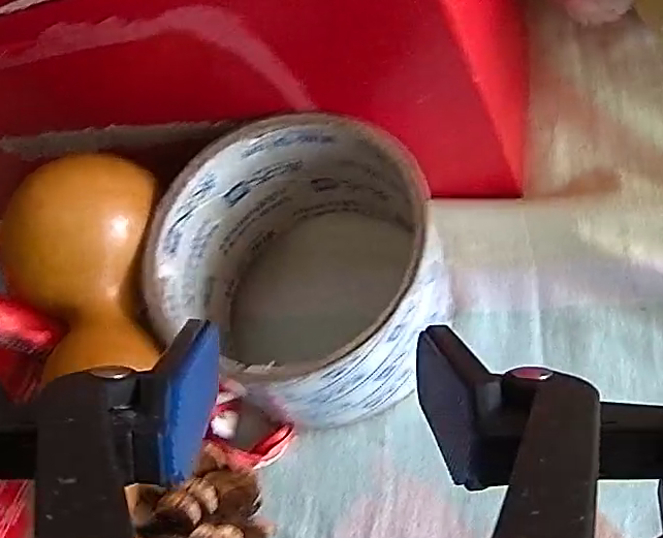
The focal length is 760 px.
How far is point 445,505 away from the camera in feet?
0.677

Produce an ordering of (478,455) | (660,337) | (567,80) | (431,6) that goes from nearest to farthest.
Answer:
(478,455) → (431,6) → (660,337) → (567,80)

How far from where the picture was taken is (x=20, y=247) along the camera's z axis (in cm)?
20.8

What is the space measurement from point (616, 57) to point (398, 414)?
138 millimetres

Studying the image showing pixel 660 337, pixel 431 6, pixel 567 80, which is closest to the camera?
pixel 431 6

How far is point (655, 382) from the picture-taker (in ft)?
0.644

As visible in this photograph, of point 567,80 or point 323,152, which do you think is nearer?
point 323,152

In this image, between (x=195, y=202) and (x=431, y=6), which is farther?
(x=195, y=202)

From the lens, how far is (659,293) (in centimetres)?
20.7

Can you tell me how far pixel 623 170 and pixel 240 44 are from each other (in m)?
0.128

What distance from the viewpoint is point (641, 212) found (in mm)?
220

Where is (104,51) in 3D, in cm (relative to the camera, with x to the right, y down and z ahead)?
(-5.8, -5.4, 18.3)

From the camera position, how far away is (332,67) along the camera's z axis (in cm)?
18.0

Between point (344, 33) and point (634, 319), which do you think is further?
point (634, 319)

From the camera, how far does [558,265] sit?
0.223 m

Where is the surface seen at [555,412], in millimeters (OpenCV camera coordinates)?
(26, 17, 85)

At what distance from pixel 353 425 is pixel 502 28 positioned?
12.6 cm

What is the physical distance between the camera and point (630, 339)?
205 millimetres

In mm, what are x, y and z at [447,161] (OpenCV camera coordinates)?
(34, -31, 219)

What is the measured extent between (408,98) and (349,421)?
0.096 metres

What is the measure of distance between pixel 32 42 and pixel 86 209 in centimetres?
4.9

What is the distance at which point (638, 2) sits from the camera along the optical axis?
195 millimetres

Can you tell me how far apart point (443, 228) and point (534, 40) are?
7.8cm
